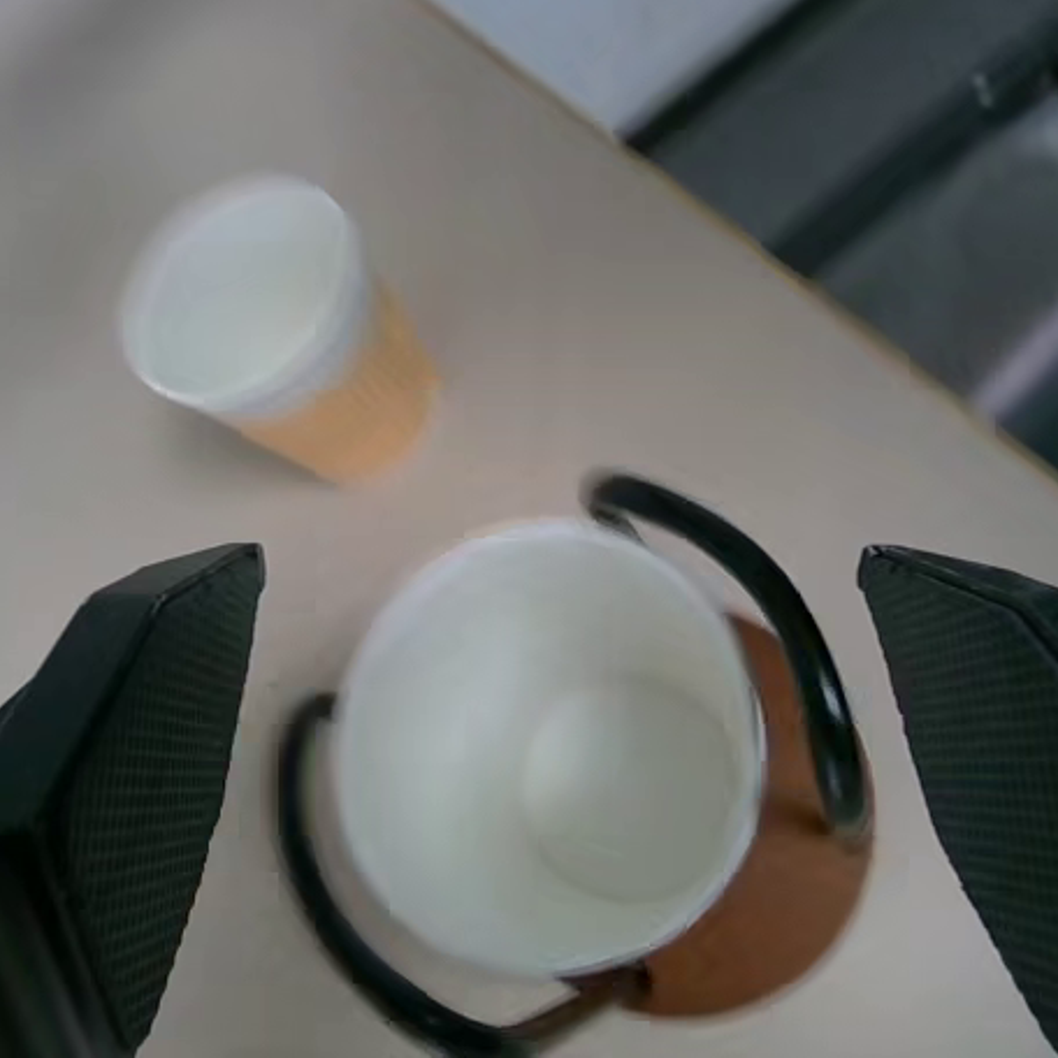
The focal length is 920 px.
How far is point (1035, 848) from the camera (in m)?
0.073
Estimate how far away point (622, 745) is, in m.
0.249
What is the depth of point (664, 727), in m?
0.246
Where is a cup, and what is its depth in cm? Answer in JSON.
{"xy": [235, 279], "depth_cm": 26.6}
